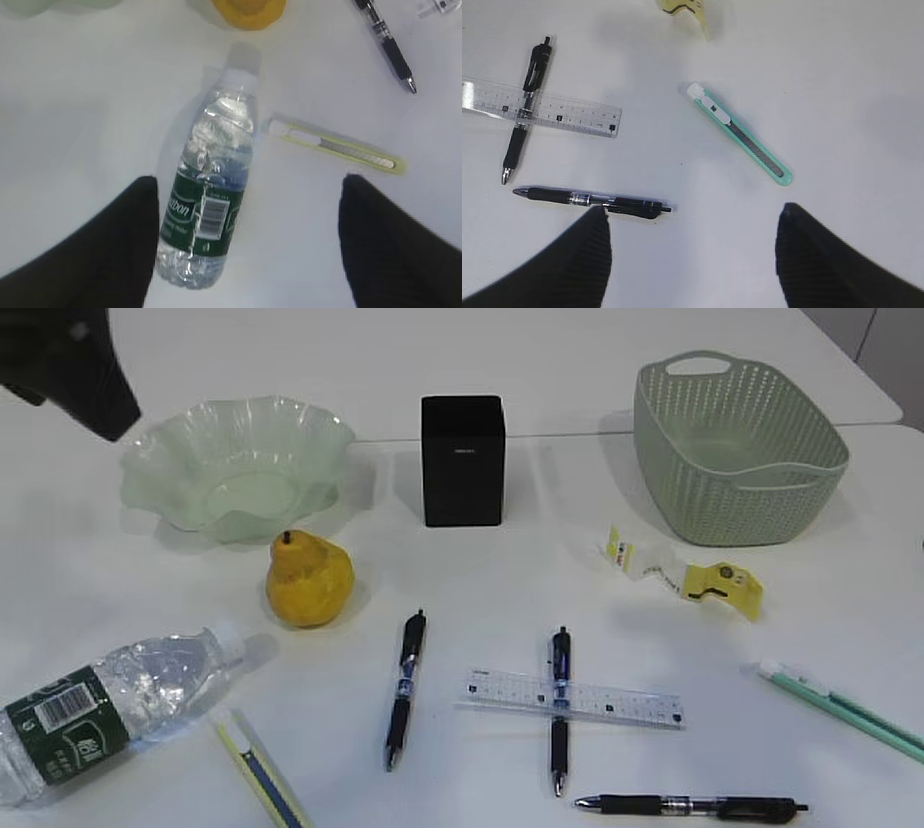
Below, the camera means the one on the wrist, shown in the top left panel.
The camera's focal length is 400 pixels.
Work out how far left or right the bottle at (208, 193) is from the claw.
3.0 cm to the left.
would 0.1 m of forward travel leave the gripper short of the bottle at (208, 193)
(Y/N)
Y
